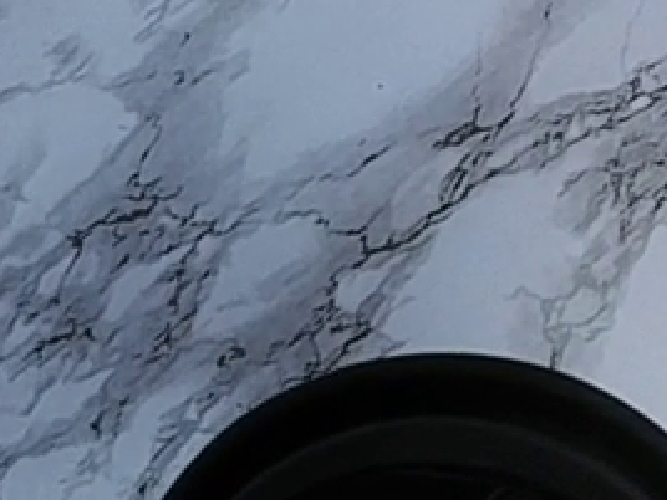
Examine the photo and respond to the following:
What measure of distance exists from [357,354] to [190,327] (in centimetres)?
4.7

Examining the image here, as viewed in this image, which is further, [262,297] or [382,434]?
[262,297]

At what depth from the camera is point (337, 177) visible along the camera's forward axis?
236 mm

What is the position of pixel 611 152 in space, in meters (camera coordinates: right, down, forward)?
(0.077, -0.028, 0.226)

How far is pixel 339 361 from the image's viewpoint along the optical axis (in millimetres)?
221

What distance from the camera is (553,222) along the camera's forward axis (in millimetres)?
223

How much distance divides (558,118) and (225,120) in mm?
97

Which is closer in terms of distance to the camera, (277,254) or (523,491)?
(523,491)

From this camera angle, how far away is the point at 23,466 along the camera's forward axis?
0.23 m

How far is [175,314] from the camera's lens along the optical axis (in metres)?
0.23

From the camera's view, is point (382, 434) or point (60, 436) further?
point (60, 436)

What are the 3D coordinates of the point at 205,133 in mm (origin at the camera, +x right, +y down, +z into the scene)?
(-38, -34, 246)

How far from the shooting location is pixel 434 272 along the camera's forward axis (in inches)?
8.82

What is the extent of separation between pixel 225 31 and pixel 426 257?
0.10 metres

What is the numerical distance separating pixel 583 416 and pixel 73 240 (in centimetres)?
18.2

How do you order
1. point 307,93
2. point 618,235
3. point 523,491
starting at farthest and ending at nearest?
point 307,93 > point 618,235 > point 523,491

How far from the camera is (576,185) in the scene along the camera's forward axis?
0.23 m

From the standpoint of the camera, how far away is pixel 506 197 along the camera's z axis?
227 mm

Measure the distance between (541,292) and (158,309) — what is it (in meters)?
0.11

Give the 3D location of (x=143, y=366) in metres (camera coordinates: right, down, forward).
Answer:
(-0.053, 0.032, 0.229)

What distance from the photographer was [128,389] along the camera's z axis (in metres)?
0.23

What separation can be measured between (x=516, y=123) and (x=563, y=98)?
1.6 cm

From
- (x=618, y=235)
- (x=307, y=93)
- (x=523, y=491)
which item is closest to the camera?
(x=523, y=491)
